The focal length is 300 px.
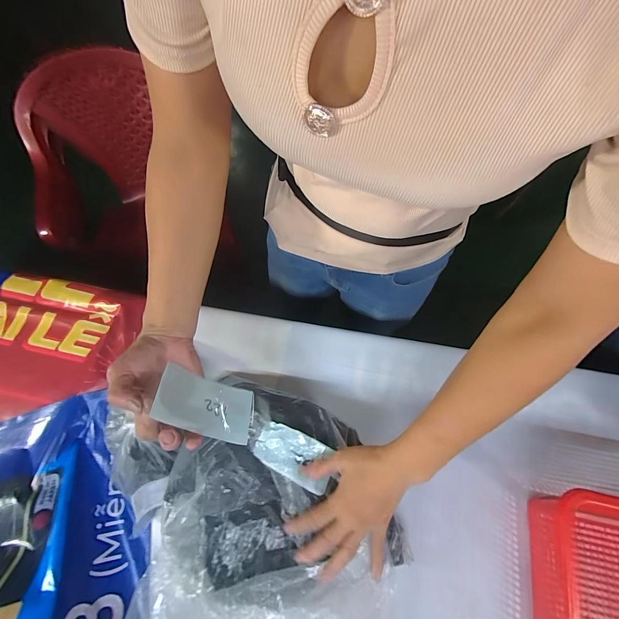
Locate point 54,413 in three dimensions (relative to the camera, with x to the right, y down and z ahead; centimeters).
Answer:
(-39.0, 16.0, 46.1)

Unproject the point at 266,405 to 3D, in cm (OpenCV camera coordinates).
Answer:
(-5.2, 11.6, 36.6)

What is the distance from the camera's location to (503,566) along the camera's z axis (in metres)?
0.383

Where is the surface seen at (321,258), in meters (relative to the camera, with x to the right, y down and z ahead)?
(0.017, -0.070, 0.413)

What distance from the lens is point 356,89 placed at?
172 millimetres

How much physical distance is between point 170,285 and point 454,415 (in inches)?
12.39

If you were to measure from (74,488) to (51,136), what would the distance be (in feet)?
3.133

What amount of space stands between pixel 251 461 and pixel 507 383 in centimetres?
29.9

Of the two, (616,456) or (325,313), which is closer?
(616,456)

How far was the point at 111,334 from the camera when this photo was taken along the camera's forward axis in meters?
0.519

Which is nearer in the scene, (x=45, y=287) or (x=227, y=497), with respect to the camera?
(x=227, y=497)

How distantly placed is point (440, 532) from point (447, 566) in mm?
35

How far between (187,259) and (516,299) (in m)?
0.329

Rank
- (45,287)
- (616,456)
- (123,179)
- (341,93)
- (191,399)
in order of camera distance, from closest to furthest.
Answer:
(341,93) → (191,399) → (616,456) → (45,287) → (123,179)

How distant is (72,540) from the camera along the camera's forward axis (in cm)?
39.6

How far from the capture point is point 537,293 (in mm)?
256

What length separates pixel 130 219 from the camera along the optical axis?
1.061 meters

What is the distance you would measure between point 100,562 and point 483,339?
1.815ft

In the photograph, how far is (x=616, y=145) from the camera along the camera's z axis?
15.7 cm

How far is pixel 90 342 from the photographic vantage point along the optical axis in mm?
544

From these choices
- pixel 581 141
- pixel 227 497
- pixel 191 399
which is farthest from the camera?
pixel 227 497

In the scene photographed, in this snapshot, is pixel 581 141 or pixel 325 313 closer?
pixel 581 141

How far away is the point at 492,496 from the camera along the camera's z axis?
0.415m
